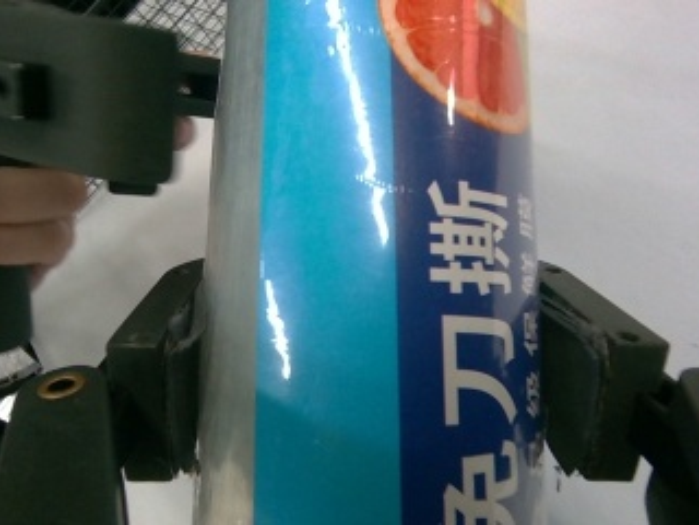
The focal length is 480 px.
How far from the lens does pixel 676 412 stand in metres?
0.063

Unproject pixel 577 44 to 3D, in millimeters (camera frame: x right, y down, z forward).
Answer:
(104, -100, 223)

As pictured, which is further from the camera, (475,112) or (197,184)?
(197,184)

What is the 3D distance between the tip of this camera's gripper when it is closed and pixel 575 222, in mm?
117

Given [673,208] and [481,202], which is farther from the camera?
[673,208]

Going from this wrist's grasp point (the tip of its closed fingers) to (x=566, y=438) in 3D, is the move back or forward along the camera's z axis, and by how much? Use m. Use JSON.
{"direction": "back", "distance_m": 0.036}

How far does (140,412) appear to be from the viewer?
0.065 metres

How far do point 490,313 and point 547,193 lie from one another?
6.11 inches

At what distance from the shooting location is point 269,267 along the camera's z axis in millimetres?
60

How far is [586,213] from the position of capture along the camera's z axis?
7.47 inches

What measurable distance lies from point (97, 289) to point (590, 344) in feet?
0.935

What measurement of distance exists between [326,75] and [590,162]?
0.554ft

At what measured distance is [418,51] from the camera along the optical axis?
0.210 ft

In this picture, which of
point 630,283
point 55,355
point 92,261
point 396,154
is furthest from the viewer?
point 92,261

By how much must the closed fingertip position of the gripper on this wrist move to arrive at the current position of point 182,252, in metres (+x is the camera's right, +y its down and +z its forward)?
(-0.098, -0.012, 0.155)

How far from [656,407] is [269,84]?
6.9cm

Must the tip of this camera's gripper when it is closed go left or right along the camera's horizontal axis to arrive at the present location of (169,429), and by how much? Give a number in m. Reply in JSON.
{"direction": "left", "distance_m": 0.027}

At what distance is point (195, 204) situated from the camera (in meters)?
0.280

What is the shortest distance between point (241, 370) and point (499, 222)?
39 mm

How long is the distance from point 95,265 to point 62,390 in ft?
0.870

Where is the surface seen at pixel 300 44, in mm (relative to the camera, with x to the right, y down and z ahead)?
(-7, -29, 63)

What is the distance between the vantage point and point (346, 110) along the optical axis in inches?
2.44

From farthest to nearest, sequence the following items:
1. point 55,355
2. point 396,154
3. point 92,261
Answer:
point 92,261 → point 55,355 → point 396,154

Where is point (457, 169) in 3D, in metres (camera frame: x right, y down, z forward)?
(0.014, -0.012, 0.063)

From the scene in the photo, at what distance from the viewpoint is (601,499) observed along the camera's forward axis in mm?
151

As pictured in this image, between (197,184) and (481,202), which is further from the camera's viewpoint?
(197,184)

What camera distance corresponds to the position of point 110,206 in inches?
12.24
